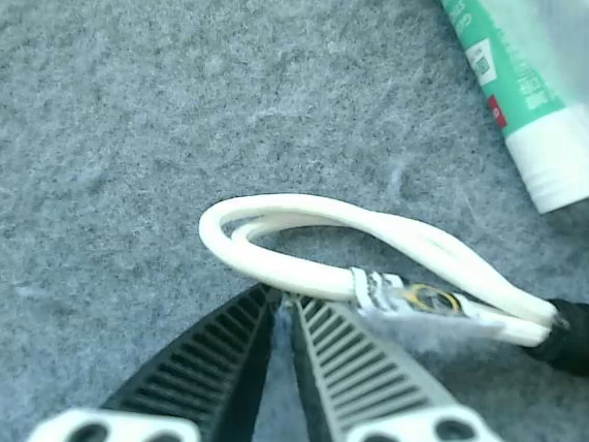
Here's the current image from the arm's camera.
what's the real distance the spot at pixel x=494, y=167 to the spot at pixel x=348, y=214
4.3 cm
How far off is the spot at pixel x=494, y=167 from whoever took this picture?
12.8 cm
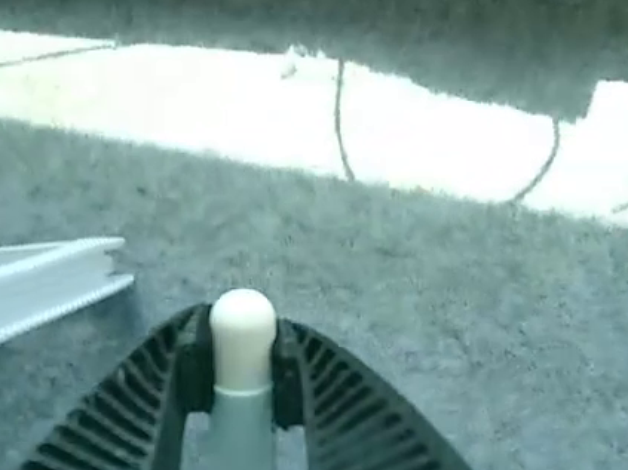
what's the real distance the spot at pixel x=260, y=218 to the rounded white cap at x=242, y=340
16.7 cm
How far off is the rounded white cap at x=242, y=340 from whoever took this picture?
11.9 cm
